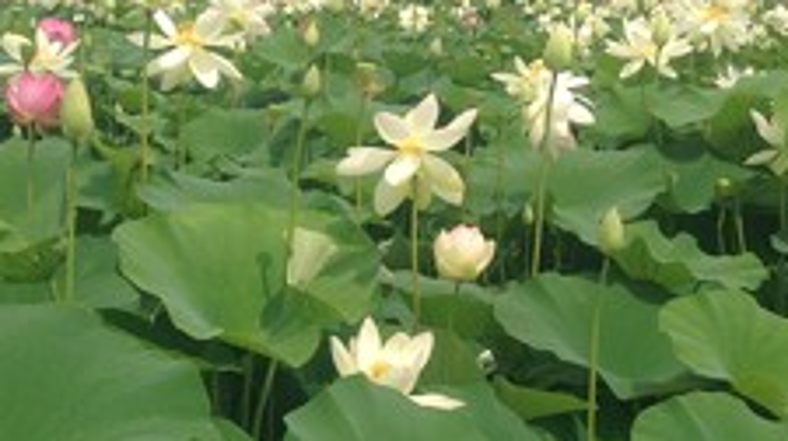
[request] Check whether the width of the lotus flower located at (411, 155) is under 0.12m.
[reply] Nope.
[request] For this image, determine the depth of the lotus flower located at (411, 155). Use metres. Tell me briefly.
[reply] Looks like 3.03m.
